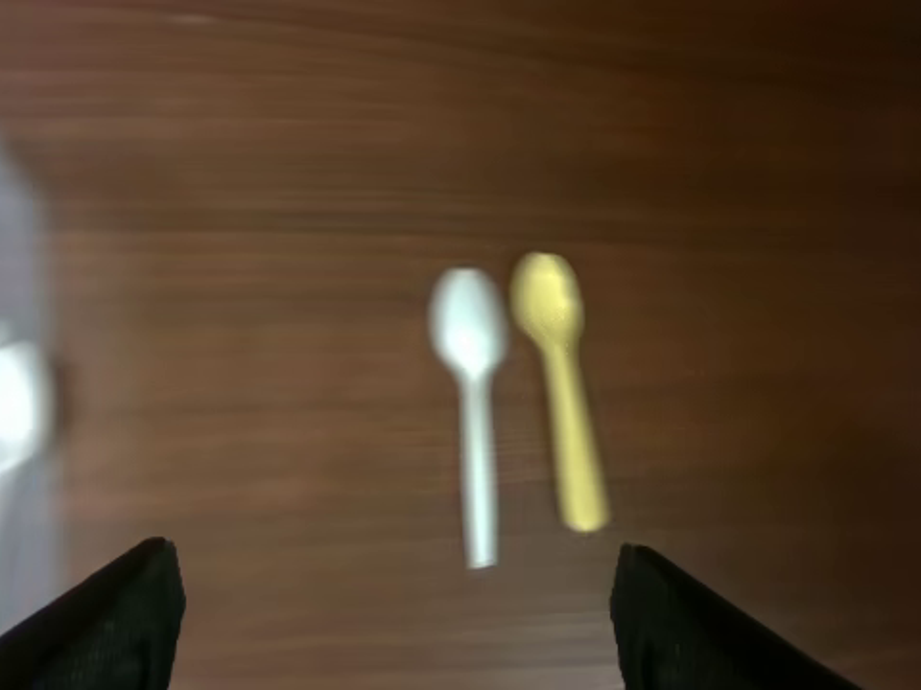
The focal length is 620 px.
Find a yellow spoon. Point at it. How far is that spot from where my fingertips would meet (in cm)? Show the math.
Where the fingertips would meet: pixel (394, 571), depth ~ 9.5 cm
Yellow spoon: pixel (543, 290), depth ~ 36.2 cm
Forward = object depth - fingertip depth = 36.2 - 9.5 = 26.7 cm
Right of the fingertips ~ 8.6 cm
Down from the fingertips ~ -6.5 cm
Straight-line distance = sqrt(forward**2 + right**2 + down**2) = sqrt(26.7**2 + 8.6**2 + (-6.5)**2) = 28.8 cm
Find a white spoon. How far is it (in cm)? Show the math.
Position in the image: (467, 315)
Opposite edges: (458, 268), (496, 511)
Size in pixels = sqrt((496 - 458)**2 + (511 - 268)**2) = 246 px
Physical size ~ 14.1 cm
Depth = focal length * physical size / size in pixels = 620 * 14.1 / 246 = 35.5 cm
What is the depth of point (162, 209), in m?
0.343
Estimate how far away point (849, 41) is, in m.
0.447
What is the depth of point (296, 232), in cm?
35.4
